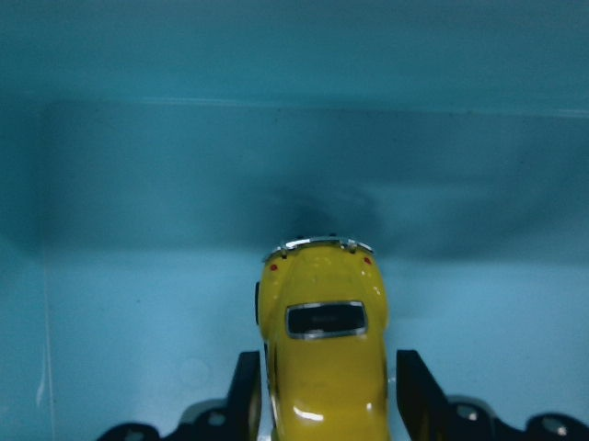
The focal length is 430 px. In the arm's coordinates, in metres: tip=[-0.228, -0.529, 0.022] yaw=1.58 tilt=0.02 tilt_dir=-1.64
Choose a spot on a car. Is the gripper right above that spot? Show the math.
Car: at (322, 310)
Going straight down, the gripper lands at: (328, 377)
Offset right in the picture ≈ -0.003 m
Offset up in the picture ≈ 0.034 m
Picture right, in the arm's axes = (cos(yaw), sin(yaw)) = (cos(1.58), sin(1.58)) = (-0.009, 1.000)
Picture up, in the arm's axes = (-sin(yaw), cos(yaw)) = (-1.000, -0.009)
Move = offset right × picture right + offset up × picture up = -0.003 × (-0.009, 1.000) + 0.034 × (-1.000, -0.009) = (-0.034, -0.003) m
Goal = tip + move = (-0.228, -0.529) + (-0.034, -0.003) = (-0.262, -0.532) m
Distance to move = √((-0.034)² + (-0.003)²) = 0.034 m
Lined up (within 0.02 m)? 0.034 ≥ 0.02, so no
